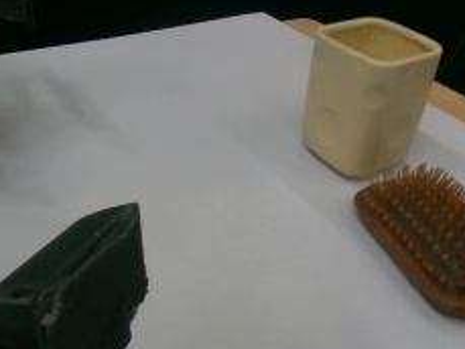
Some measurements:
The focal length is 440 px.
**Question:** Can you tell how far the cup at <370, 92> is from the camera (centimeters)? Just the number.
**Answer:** 32.4

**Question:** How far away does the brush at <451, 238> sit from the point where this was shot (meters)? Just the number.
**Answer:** 0.295

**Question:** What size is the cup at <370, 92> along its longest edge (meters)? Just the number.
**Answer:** 0.136

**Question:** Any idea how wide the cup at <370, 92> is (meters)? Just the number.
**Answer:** 0.096

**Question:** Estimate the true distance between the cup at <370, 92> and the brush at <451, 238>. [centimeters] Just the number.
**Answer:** 11.9

